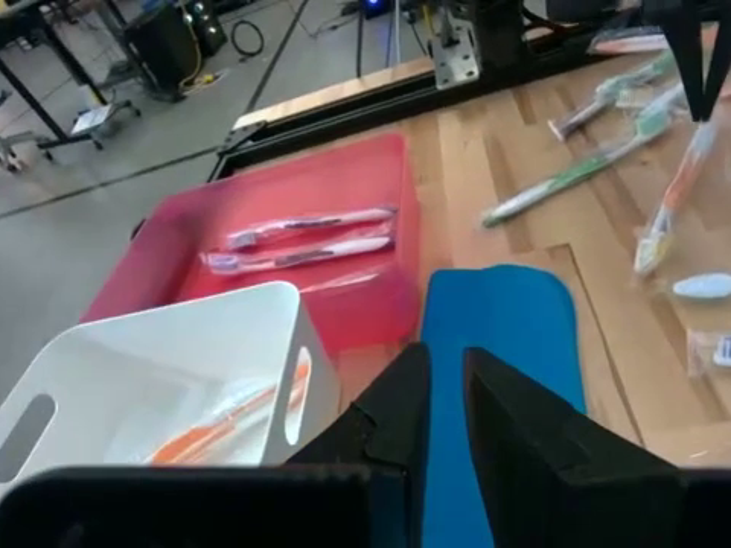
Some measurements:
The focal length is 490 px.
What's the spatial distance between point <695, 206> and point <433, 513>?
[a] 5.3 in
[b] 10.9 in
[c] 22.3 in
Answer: b
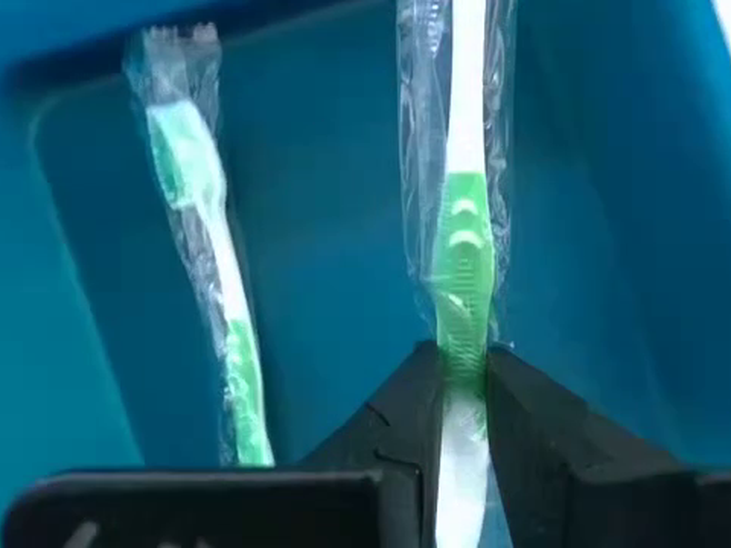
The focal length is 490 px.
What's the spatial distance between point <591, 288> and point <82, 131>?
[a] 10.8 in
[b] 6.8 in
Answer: b
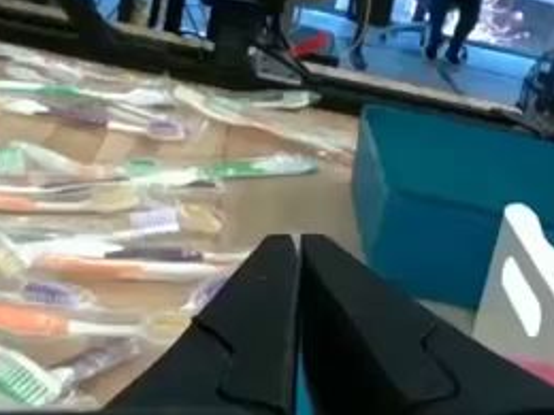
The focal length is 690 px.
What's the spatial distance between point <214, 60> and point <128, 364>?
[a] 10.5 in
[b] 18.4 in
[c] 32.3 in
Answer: b
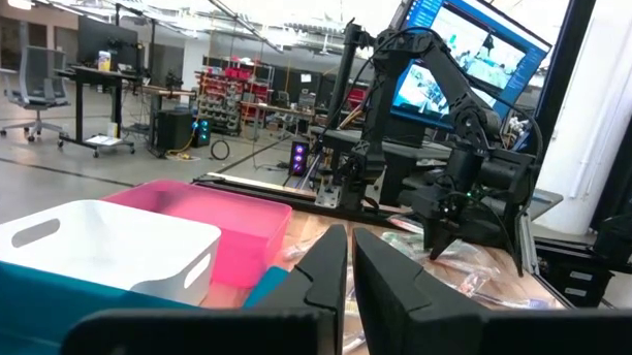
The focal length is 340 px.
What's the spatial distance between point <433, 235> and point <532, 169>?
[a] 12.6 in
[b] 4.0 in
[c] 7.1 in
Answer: c
